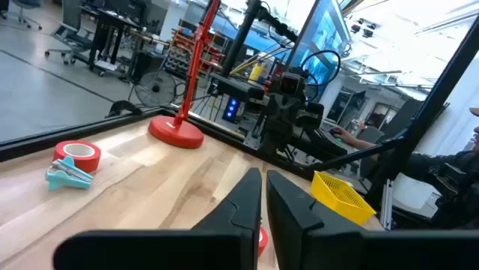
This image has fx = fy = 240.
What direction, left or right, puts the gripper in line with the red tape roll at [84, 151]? Left
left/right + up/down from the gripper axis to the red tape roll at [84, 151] Left: 26.7 centimeters, then down: 9.9 centimeters
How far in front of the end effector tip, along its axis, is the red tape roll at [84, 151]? 26.3 centimeters
